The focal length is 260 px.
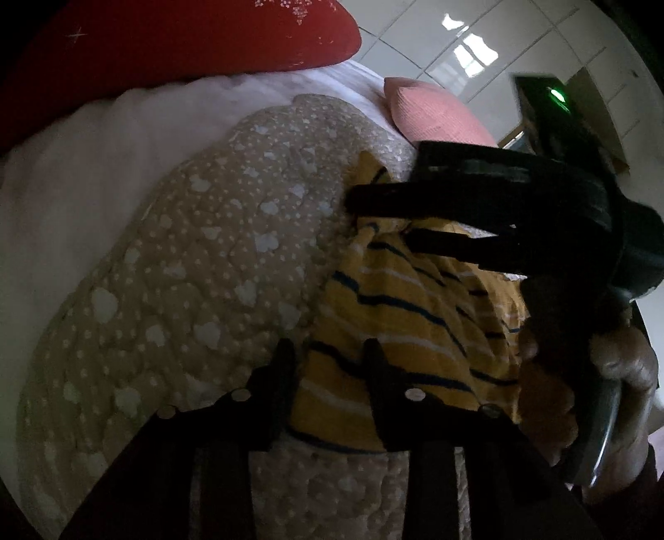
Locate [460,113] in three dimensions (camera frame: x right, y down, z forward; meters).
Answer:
(0.267, -0.339, 0.389)

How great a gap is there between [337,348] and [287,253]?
64 mm

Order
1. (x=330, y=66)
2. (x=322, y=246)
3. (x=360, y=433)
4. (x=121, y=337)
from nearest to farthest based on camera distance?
(x=121, y=337), (x=360, y=433), (x=322, y=246), (x=330, y=66)

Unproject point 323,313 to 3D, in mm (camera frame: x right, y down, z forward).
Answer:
(-3, 18, 130)

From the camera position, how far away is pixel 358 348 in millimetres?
125

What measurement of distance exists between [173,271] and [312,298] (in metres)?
0.078

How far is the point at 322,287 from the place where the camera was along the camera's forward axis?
15.3cm

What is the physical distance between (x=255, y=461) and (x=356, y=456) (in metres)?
0.054

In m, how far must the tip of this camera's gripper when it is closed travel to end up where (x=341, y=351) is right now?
0.011

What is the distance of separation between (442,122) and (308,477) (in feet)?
1.750

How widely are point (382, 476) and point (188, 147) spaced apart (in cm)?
24.5

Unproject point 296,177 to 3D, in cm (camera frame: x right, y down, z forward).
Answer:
(-2.6, -8.0, 19.0)

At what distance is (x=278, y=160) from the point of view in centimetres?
18.7

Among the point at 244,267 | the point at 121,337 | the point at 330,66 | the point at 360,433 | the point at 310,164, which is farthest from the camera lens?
the point at 330,66

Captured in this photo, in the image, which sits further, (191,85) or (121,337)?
(191,85)

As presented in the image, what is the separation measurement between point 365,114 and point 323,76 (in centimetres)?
15.6

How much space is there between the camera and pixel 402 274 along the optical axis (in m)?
0.154

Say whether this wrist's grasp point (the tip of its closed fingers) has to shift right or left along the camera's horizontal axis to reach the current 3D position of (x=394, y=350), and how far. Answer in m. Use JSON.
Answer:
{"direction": "right", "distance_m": 0.034}

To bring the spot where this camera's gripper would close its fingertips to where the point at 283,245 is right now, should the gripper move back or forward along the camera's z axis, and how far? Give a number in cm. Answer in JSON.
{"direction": "forward", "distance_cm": 2.1}

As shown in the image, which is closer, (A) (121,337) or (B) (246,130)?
(A) (121,337)

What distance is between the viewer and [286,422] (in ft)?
0.321

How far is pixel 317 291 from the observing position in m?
0.150

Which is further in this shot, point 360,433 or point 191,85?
point 191,85

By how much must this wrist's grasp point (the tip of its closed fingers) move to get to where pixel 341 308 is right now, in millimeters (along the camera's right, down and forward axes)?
(6, -20, 3)

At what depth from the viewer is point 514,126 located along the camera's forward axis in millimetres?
1429

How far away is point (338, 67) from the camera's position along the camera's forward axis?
1.918 feet

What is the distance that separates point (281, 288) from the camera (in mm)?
136
